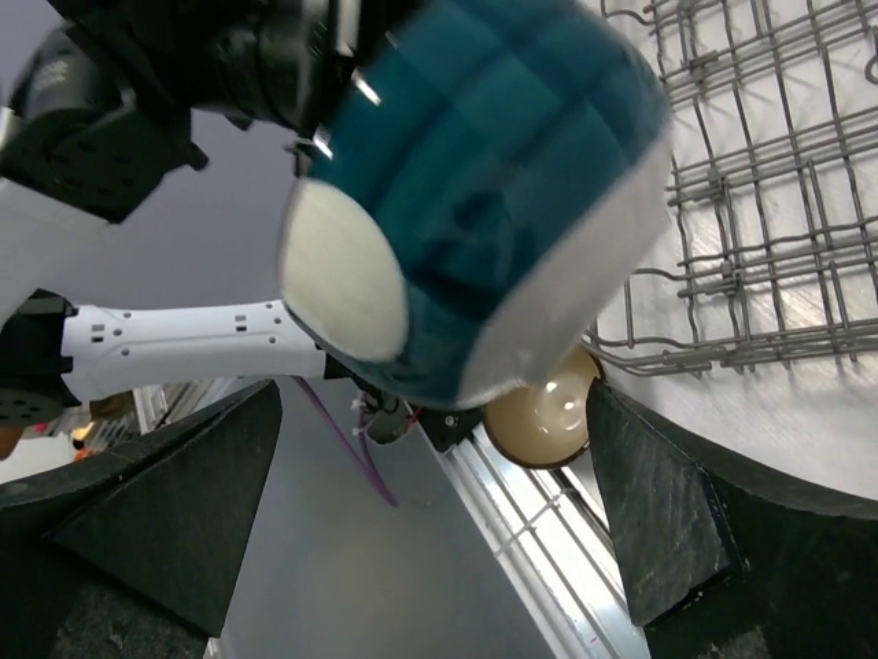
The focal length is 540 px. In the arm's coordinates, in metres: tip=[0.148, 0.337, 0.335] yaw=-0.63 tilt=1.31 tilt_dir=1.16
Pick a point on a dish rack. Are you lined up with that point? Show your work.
Dish rack: at (766, 275)
Where the gripper would land if lowered vertically: (725, 477)
Error right in the picture ≈ 0.052 m
Error up in the picture ≈ 0.143 m
Picture right, in the arm's axes = (cos(yaw), sin(yaw)) = (cos(-0.63), sin(-0.63)) = (0.808, -0.589)
Picture up, in the arm's axes = (-sin(yaw), cos(yaw)) = (0.589, 0.808)
Move = error right * picture right + error up * picture up = 0.052 * (0.808, -0.589) + 0.143 * (0.589, 0.808) = (0.126, 0.085) m
Target = tip + move = (0.148, 0.337) + (0.126, 0.085) = (0.274, 0.422) m
Length of the move = sqrt(0.126^2 + 0.085^2) = 0.152 m
Lined up (within 0.02 m)? 0.152 >= 0.02, so no
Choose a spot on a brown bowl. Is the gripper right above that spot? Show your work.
Brown bowl: at (535, 424)
Where the gripper would land if lowered vertically: (725, 477)
Error right in the picture ≈ -0.138 m
Error up in the picture ≈ 0.049 m
Picture right, in the arm's axes = (cos(yaw), sin(yaw)) = (cos(-0.63), sin(-0.63)) = (0.808, -0.589)
Picture up, in the arm's axes = (-sin(yaw), cos(yaw)) = (0.589, 0.808)
Move = error right * picture right + error up * picture up = -0.138 * (0.808, -0.589) + 0.049 * (0.589, 0.808) = (-0.083, 0.121) m
Target = tip + move = (0.148, 0.337) + (-0.083, 0.121) = (0.065, 0.458) m
Length of the move = sqrt((-0.083)^2 + 0.121^2) = 0.147 m
Lined up (within 0.02 m)? 0.147 >= 0.02, so no
